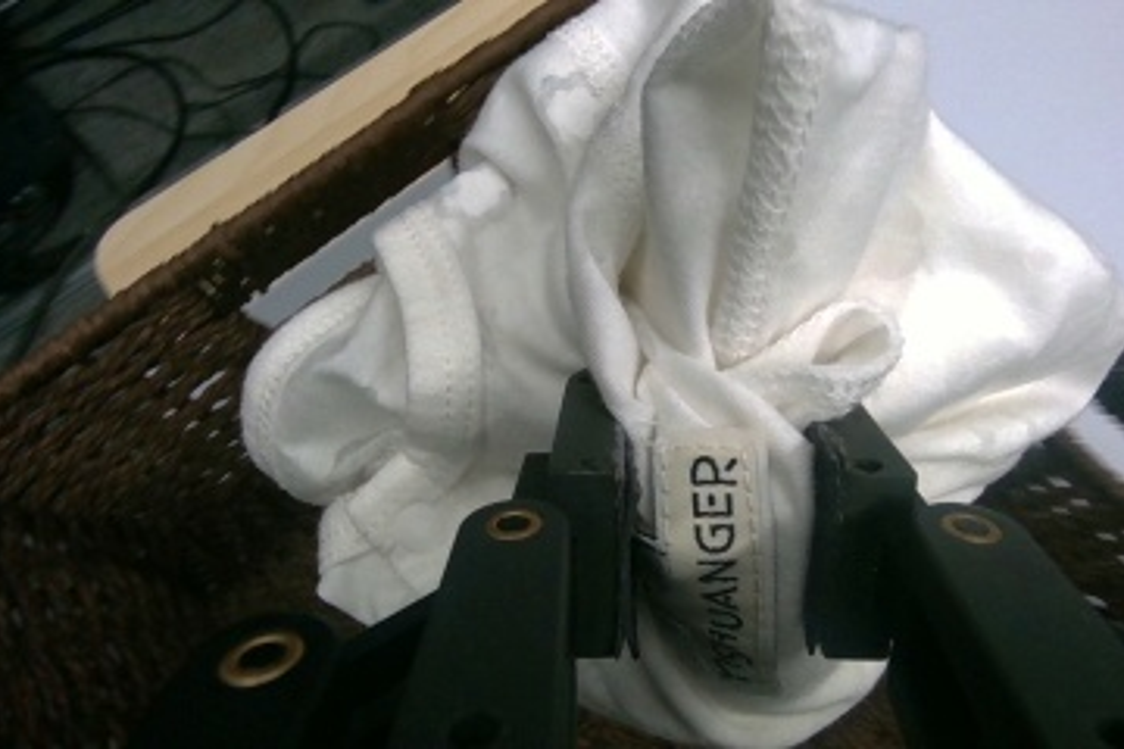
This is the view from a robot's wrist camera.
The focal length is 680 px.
Query: Let's figure out how wide the sewn label is. (in cm) Answer in JSON.
Result: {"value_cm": 1.4}
Query: Give the depth of the wicker basket relative to the camera. (in cm) Answer in JSON.
Result: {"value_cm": 23.3}
